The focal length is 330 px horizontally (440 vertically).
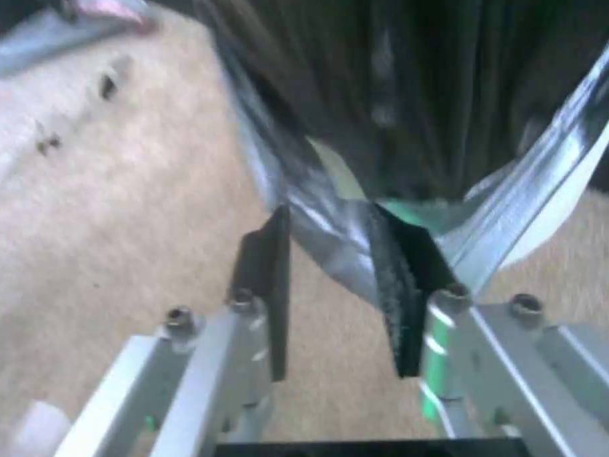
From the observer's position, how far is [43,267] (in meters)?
0.477

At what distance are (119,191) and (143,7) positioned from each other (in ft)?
1.506

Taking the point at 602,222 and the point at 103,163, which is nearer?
the point at 602,222

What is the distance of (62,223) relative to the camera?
517 millimetres

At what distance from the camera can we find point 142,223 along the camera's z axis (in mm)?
504

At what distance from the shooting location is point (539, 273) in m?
0.383

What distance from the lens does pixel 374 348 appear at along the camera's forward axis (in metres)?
0.372

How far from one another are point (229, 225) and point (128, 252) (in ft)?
0.496

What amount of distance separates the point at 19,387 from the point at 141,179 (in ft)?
0.901

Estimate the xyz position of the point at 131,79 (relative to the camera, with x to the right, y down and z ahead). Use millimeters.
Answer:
(-390, -253, 719)

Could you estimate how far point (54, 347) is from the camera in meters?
0.410

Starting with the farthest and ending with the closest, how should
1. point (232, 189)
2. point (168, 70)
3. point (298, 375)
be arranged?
point (168, 70) → point (232, 189) → point (298, 375)

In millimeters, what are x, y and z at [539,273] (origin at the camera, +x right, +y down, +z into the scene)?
(279, 40, 383)

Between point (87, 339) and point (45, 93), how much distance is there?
0.556m

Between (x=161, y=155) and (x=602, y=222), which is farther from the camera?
(x=161, y=155)

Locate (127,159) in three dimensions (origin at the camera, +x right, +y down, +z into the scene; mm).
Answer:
(-323, -95, 585)

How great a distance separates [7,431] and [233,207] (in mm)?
335

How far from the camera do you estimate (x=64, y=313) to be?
0.435 metres

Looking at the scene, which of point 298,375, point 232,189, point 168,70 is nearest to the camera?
point 298,375

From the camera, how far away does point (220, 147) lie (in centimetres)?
58.1

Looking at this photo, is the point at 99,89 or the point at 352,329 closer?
the point at 352,329

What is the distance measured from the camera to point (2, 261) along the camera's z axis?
1.610 feet

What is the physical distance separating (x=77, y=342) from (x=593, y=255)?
643mm
